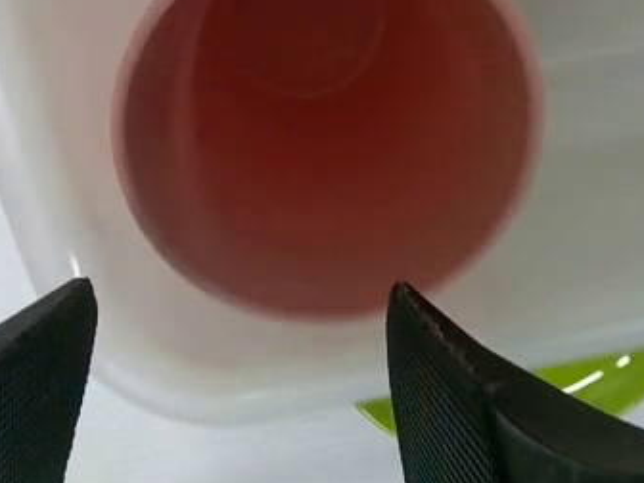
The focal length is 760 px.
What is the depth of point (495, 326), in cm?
18.1
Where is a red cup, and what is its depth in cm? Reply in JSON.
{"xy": [328, 112], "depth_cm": 26.6}
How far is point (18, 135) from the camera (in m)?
0.159
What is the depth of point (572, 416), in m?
0.082
